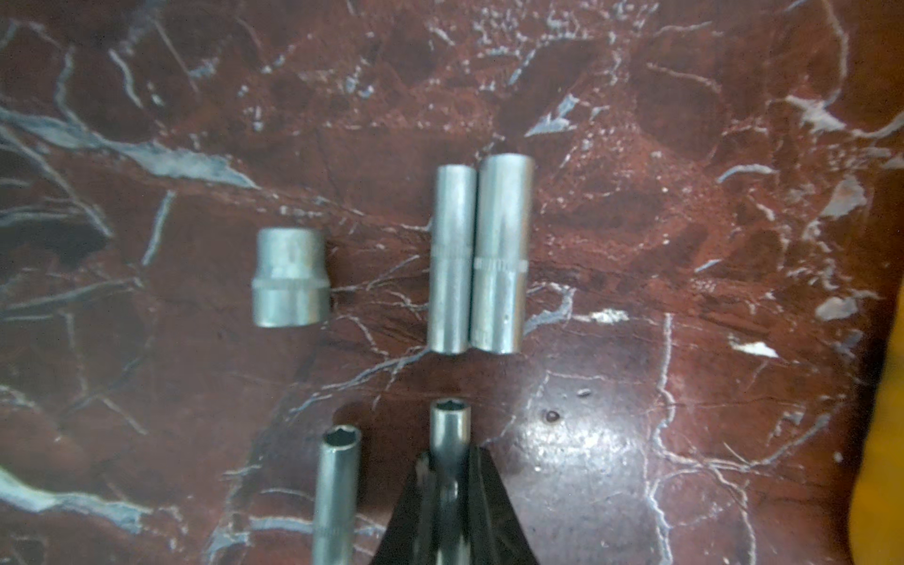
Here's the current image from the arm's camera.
Operator: Bucketing x into two bins where bin 0 is the left half, which does the short socket at (290, 285) fall in, column 1 or column 0?
Robot: Column 0.
Operator: If y counts upward from the bottom of the image, does min(y of the thin socket at (456, 177), y of the long socket at (340, 444)) equal the y of the thin socket at (456, 177)?
Robot: No.
Operator: If the photo were flipped upside down, which of the short socket at (290, 285) or the thin socket at (456, 177) would end up nearer the top edge?
Robot: The short socket.
